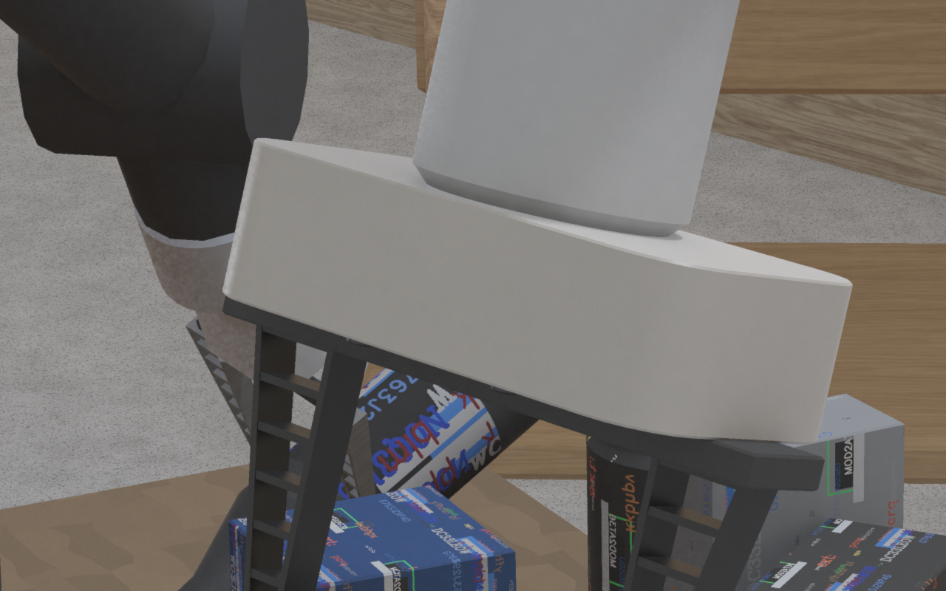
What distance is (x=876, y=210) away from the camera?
448.5 cm

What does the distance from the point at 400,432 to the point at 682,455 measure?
3.287 ft

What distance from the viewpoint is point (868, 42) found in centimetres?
274.0

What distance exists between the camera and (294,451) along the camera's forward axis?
5.419ft

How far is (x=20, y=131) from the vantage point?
4.894 m

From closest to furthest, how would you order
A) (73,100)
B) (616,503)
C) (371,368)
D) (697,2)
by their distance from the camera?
(697,2) < (73,100) < (616,503) < (371,368)

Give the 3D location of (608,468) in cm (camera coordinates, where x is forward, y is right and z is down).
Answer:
(162.2, 5.6, 7.1)

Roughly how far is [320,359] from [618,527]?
0.490 ft

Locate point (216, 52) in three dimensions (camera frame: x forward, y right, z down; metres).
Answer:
(1.424, -0.093, -0.088)

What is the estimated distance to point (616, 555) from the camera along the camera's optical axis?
163.1 cm

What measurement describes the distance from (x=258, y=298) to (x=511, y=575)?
2.043 feet

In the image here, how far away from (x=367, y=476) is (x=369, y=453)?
13mm

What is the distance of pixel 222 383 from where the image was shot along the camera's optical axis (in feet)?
5.392

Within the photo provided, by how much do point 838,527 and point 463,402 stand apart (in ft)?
0.787

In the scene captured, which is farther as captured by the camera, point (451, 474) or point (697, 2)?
point (451, 474)

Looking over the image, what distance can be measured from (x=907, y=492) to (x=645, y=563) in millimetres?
2987

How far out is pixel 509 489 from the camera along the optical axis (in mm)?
1938

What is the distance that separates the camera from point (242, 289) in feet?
2.266

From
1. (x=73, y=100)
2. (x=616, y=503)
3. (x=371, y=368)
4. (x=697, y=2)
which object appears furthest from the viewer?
(x=371, y=368)

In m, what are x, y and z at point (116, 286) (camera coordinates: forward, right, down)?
(4.275, -0.387, -0.010)

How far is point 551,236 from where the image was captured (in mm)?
646
